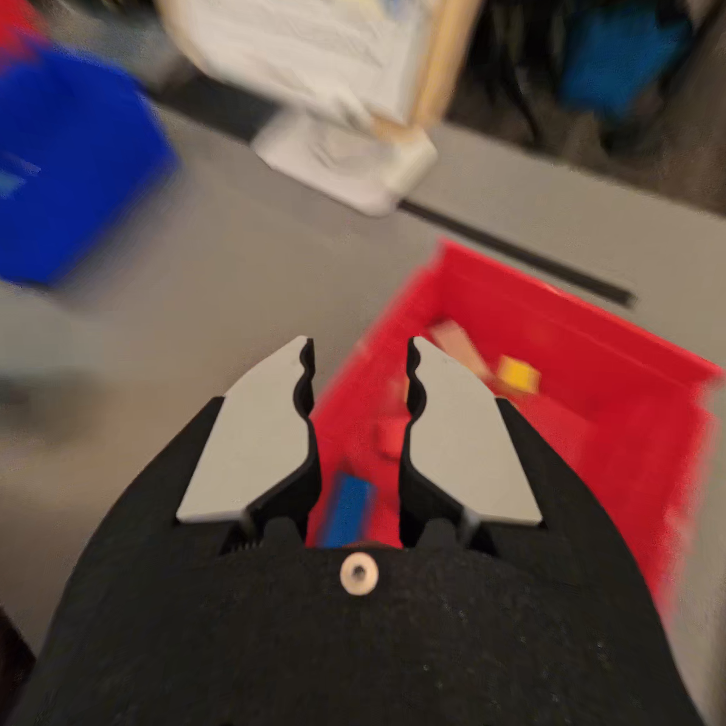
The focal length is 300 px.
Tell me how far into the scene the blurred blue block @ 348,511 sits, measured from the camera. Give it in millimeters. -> 252 millimeters
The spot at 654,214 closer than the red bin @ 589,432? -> nope
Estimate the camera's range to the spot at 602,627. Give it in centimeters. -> 4.7 centimeters
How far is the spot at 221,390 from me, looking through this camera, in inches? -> 13.1 inches
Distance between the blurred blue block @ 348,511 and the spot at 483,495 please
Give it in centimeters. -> 21.2 centimeters
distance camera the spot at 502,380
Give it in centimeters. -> 29.0 centimeters
